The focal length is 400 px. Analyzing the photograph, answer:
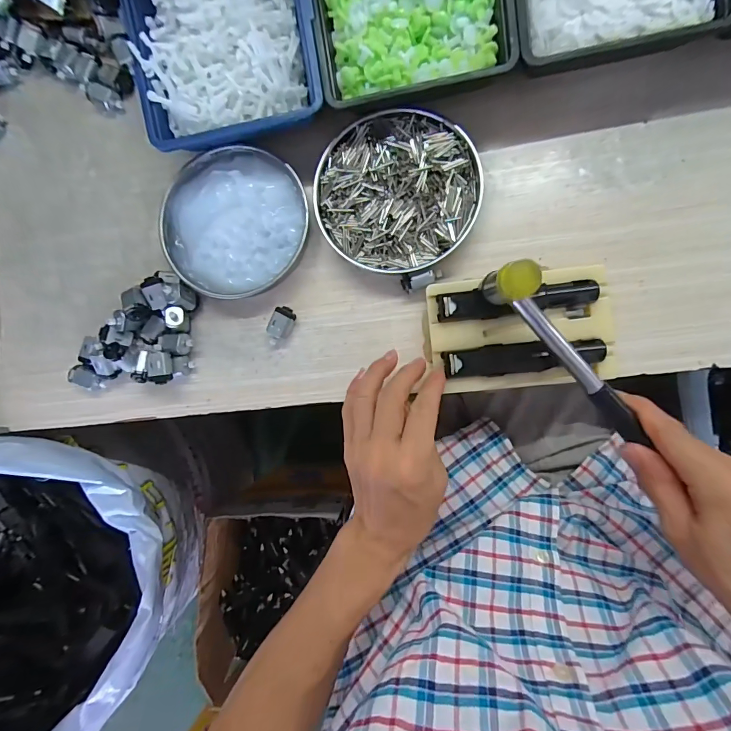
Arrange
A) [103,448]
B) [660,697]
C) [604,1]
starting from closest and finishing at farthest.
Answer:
[660,697], [604,1], [103,448]

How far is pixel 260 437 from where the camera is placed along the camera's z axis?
3.271 ft

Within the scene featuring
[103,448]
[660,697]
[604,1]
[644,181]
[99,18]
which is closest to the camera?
[660,697]

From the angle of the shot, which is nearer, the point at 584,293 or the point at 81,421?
the point at 584,293

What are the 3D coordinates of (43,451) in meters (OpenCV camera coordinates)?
(-0.319, 0.085, 0.391)

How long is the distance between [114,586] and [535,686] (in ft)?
1.30

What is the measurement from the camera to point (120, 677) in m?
0.36

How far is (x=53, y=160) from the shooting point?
1.280 feet

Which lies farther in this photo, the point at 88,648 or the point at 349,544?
the point at 88,648

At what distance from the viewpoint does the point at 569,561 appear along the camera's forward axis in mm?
324

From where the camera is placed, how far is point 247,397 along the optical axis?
35.9cm

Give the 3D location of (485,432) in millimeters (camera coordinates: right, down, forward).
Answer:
(118, 66, 391)

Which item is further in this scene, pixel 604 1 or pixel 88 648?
pixel 88 648

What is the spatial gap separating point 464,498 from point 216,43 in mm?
439

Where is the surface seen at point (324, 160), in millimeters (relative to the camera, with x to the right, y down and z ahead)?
(-35, -173, 333)

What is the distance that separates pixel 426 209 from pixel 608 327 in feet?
0.56

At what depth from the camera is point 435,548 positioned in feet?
1.21

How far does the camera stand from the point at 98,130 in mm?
383

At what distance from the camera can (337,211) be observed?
0.33 metres

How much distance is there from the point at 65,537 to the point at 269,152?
0.45 metres

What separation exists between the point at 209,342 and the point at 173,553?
25.7 centimetres

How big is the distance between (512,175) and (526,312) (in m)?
0.14

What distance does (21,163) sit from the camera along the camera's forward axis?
1.294 ft
